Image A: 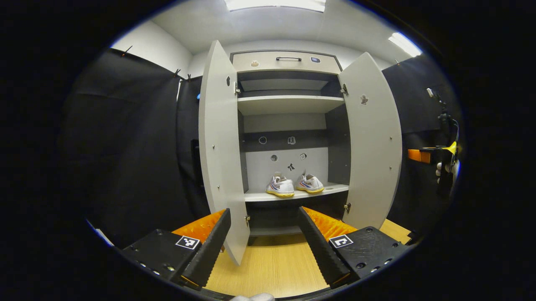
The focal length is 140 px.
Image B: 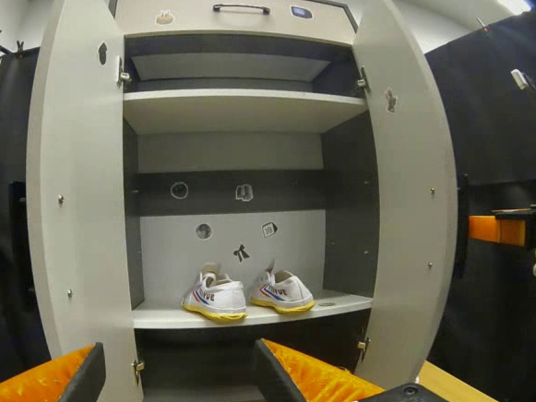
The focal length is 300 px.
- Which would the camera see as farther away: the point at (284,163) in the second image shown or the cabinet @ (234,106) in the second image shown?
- the point at (284,163) in the second image shown
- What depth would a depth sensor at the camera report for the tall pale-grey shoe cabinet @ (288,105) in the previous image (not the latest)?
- 556 millimeters
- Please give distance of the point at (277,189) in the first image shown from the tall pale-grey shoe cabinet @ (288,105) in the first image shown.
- 412 millimeters
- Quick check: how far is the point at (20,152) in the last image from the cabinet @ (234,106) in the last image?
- 778 millimeters
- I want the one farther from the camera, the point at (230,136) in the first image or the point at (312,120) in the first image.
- the point at (312,120) in the first image
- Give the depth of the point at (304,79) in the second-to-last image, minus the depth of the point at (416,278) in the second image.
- 118 millimeters
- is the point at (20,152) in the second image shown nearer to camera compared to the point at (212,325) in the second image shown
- nope
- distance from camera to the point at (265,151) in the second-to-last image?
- 748 millimeters
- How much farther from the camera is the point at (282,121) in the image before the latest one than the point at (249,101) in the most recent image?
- 234 millimeters
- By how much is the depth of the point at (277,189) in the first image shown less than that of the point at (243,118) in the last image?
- 124 millimeters
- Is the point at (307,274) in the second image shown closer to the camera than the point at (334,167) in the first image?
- nope
